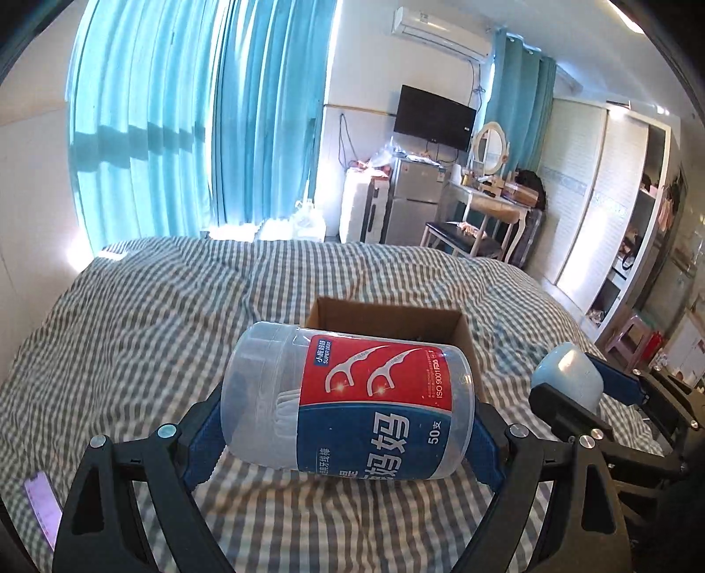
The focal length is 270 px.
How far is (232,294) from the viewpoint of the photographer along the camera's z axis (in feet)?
1.668

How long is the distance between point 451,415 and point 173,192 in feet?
5.726

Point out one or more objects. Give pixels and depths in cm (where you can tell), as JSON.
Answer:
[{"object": "open cardboard box", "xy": [388, 315], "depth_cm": 38.7}, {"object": "pink phone", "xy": [42, 507]}]

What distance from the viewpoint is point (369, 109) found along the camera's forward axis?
1.788m

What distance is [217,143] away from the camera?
69.81 inches

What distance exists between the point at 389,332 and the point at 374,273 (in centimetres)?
24.0

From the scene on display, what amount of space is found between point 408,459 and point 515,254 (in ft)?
9.556

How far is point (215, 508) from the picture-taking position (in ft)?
0.580

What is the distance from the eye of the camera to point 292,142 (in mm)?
1972

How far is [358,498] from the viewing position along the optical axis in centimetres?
26.0

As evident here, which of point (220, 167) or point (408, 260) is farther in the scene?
point (220, 167)

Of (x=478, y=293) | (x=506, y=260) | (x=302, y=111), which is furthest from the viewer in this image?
(x=506, y=260)

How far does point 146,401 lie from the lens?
0.245 m

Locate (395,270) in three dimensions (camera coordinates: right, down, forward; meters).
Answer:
(0.124, -0.075, 0.626)

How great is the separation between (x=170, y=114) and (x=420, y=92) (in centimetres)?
182.7

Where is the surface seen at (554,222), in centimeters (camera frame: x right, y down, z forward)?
(213.2, -80.3, 202.9)

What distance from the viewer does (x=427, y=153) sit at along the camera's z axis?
2.032 metres

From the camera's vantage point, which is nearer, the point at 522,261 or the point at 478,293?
the point at 478,293
